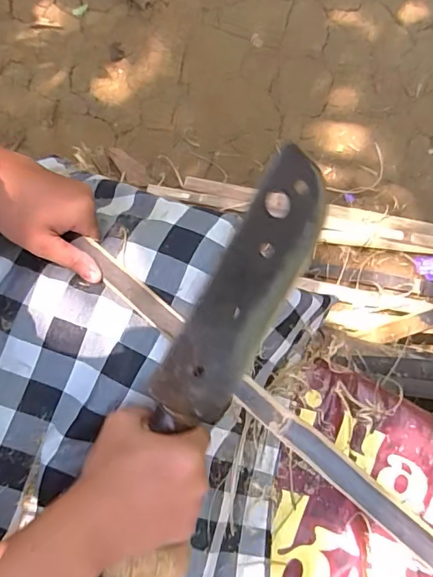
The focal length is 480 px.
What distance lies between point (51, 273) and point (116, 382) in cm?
11.1

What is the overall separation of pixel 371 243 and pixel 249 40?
67.3 cm

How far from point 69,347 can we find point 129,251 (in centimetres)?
9.5

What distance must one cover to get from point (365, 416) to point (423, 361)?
356mm

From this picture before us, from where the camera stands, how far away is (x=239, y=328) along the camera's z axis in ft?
1.213

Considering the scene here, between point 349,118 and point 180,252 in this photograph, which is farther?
point 349,118

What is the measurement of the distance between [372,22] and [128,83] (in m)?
0.677

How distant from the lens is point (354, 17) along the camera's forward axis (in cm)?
134.8

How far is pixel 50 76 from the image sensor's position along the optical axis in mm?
1262

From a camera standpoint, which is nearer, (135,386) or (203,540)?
(135,386)

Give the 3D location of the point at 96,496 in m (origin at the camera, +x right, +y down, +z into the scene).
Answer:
(-0.080, 0.138, 0.314)

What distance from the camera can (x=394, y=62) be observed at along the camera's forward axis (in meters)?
1.309

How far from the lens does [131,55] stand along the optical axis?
1318 mm

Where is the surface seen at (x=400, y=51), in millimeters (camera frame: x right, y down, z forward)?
(487, -627, 1320)

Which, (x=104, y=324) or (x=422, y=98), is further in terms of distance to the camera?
(x=422, y=98)

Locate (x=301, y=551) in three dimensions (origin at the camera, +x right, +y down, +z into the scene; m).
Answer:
(0.093, 0.286, 0.516)

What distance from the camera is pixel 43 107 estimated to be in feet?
4.061

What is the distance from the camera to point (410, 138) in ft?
4.072

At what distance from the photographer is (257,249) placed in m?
0.362

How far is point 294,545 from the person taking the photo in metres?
0.519

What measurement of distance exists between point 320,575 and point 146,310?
1.143 ft

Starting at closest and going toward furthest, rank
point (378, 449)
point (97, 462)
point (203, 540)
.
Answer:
point (97, 462)
point (203, 540)
point (378, 449)

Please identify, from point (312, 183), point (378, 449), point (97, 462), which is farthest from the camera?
point (378, 449)
